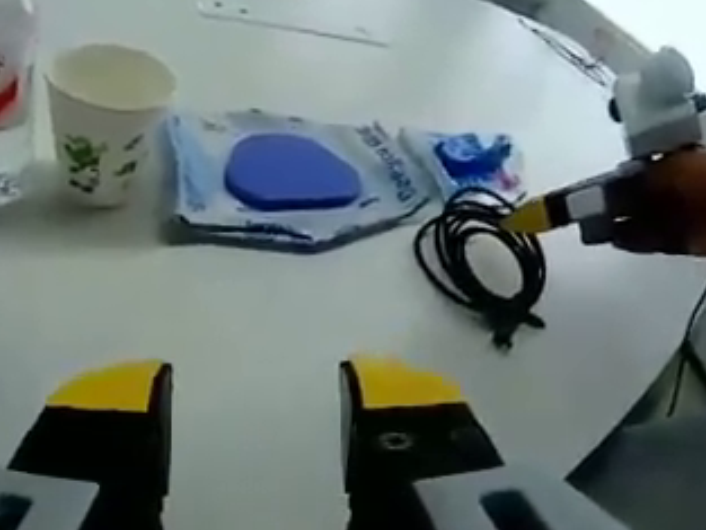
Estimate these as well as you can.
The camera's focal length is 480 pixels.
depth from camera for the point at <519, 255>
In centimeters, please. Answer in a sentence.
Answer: The point at <519, 255> has a depth from the camera of 39.2 centimeters.
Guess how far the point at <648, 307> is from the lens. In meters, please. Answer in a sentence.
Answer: The point at <648, 307> is at a depth of 0.475 meters.
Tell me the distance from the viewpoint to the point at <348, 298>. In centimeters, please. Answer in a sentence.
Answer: Measured from the camera, the point at <348, 298> is 30.0 centimeters away.
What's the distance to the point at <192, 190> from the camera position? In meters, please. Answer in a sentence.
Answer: The estimated depth of the point at <192, 190> from the camera is 0.279 meters.
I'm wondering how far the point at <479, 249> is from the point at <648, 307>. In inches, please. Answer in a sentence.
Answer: Measured in 3D, the distance from the point at <648, 307> to the point at <479, 249> is 10.2 inches.
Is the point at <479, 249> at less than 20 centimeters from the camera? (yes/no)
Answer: No
